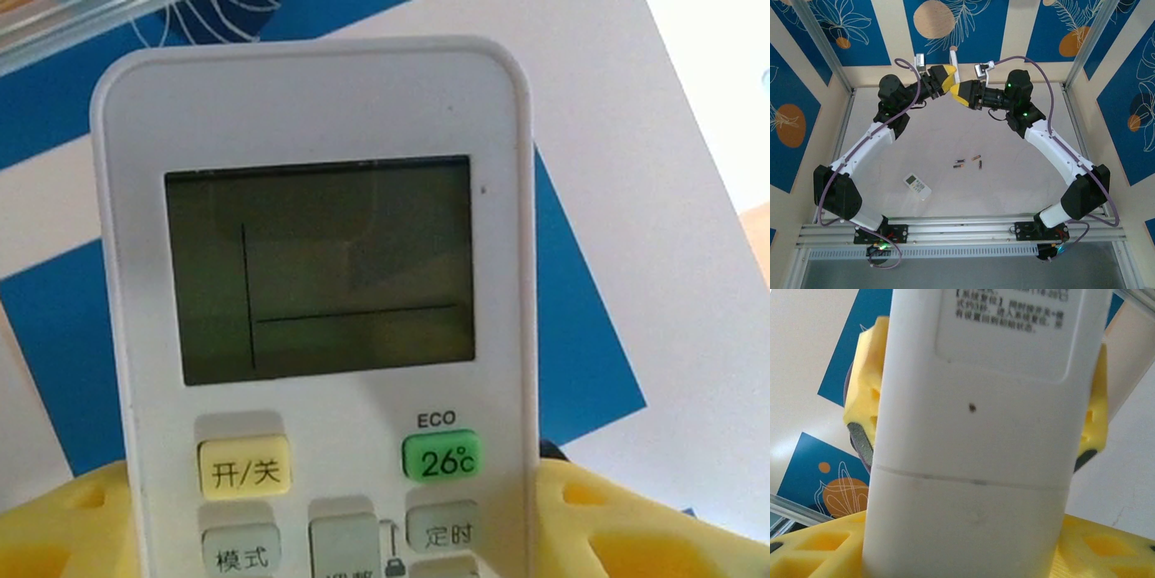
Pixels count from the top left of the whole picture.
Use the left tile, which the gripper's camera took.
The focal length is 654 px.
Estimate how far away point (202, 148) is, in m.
0.077
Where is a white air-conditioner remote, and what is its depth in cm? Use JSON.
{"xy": [318, 279], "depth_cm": 8.1}
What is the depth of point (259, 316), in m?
0.081
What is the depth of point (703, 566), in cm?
6.5
